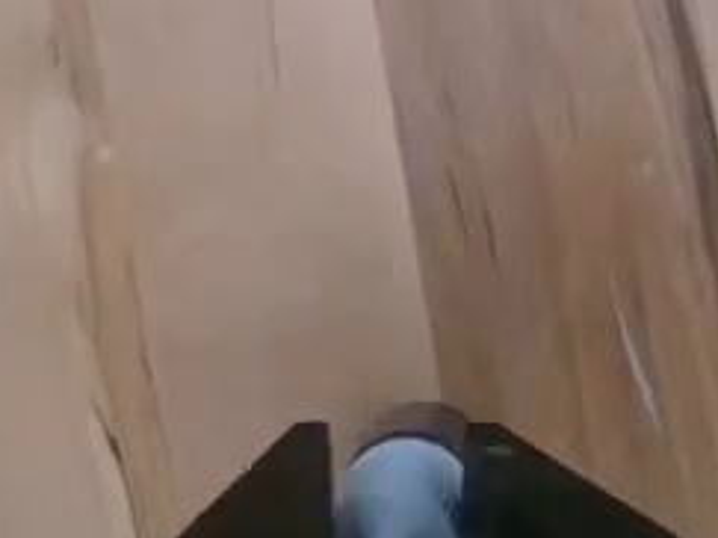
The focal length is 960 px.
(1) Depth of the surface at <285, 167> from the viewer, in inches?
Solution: 5.6 inches
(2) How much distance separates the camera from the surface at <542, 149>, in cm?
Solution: 13.6 centimeters
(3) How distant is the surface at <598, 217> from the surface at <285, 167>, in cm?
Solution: 4.5 centimeters
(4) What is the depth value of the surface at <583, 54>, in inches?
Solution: 5.3 inches
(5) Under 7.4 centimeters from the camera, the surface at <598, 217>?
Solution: nope
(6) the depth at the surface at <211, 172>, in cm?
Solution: 14.3 centimeters
